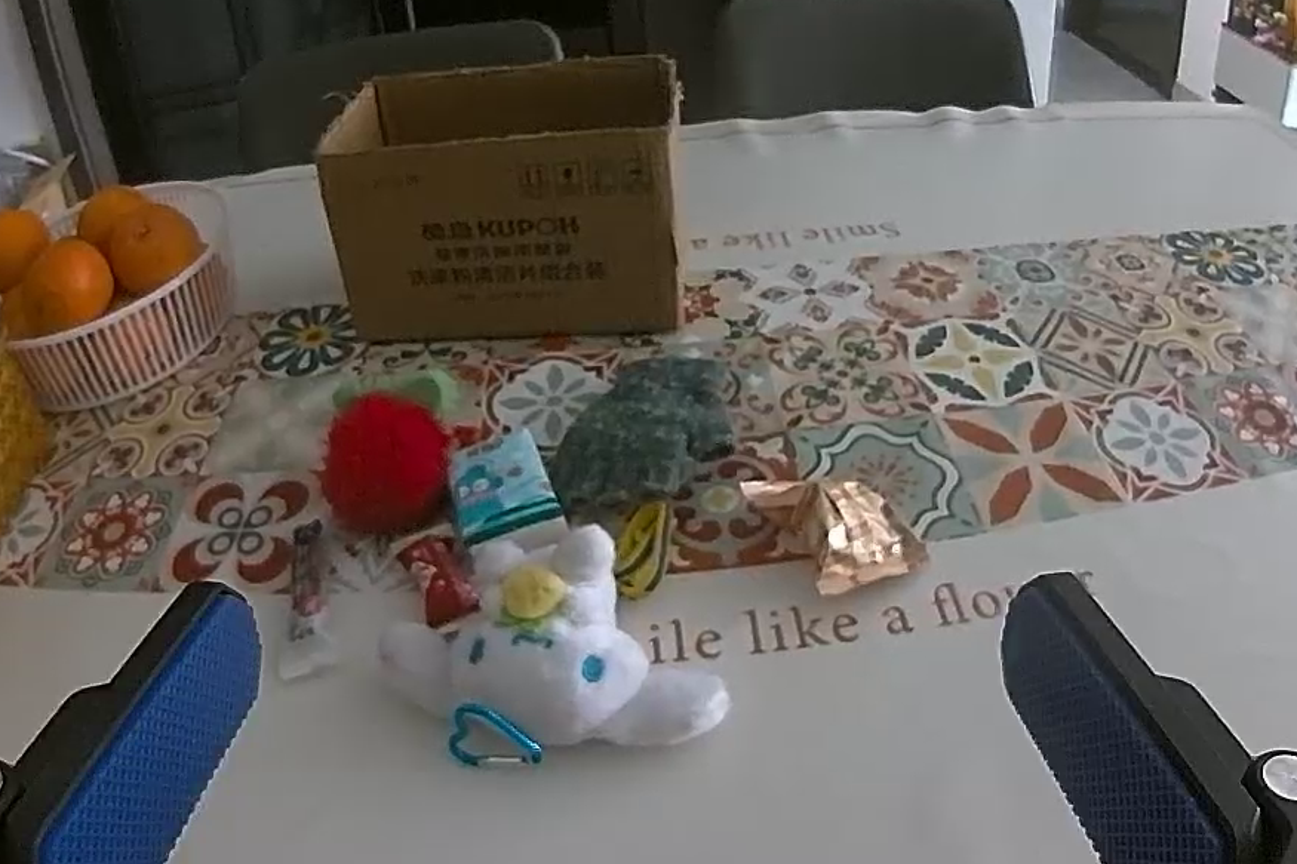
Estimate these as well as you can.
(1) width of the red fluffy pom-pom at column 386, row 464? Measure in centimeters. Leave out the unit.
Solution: 7
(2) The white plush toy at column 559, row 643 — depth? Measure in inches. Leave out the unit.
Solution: 14
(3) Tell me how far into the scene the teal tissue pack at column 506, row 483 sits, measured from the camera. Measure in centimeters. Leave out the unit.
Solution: 47
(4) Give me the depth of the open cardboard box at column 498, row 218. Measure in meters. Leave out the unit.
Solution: 0.57
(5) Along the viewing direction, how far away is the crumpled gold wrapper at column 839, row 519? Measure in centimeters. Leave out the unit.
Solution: 43
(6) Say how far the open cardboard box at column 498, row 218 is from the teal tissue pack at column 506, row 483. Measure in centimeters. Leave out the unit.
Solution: 18
